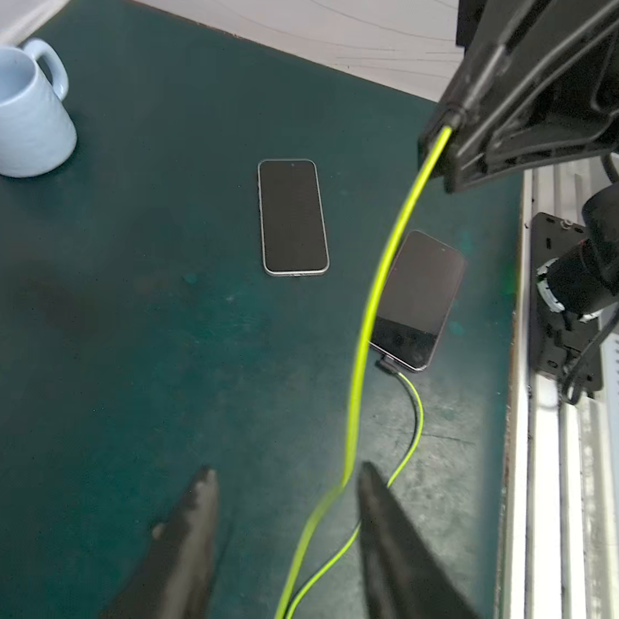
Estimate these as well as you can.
The phone near column 289, row 187 is located 15.0 in from the end effector's fingertips.
